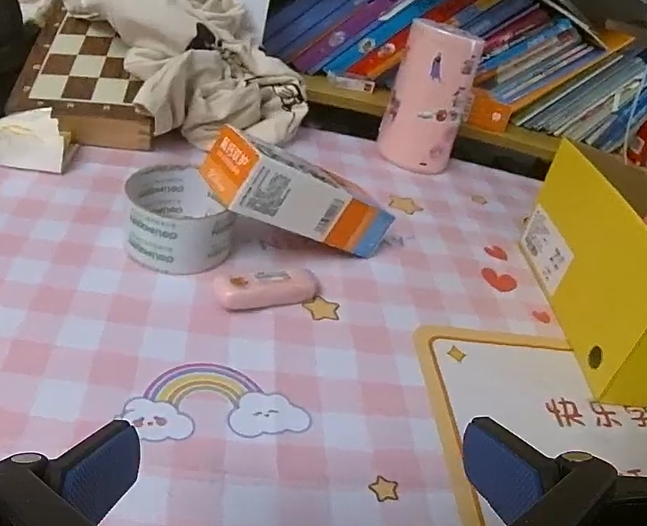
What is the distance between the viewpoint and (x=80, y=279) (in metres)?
0.34

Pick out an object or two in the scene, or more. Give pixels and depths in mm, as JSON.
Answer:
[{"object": "tall pink tumbler", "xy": [429, 95], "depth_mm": 562}, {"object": "chessboard", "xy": [76, 67], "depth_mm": 480}, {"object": "small pink case", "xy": [265, 290], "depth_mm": 351}, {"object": "pink checked cloth", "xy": [62, 342], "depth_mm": 294}, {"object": "beige garment", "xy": [196, 50], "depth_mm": 491}]

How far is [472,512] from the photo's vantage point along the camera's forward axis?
26.4cm

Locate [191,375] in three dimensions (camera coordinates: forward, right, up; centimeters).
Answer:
(30.0, -7.3, -6.2)

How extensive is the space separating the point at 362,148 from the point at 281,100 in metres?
0.11

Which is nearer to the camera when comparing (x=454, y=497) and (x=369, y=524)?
(x=369, y=524)

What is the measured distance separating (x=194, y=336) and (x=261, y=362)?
4.4 centimetres

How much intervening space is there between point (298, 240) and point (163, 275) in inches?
4.54

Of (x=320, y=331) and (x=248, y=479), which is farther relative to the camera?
(x=320, y=331)

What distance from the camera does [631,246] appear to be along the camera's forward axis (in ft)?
1.15

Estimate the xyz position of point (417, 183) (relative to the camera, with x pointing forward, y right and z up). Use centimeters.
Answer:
(58.3, 9.9, 8.4)

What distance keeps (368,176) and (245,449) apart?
362 mm

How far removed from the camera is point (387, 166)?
60.0cm

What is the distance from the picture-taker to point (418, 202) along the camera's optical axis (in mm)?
547

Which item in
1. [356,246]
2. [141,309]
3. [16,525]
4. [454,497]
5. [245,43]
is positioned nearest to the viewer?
[16,525]

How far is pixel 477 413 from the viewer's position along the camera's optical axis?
325 mm

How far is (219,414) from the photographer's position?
0.28m

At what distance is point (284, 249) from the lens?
42.4 centimetres
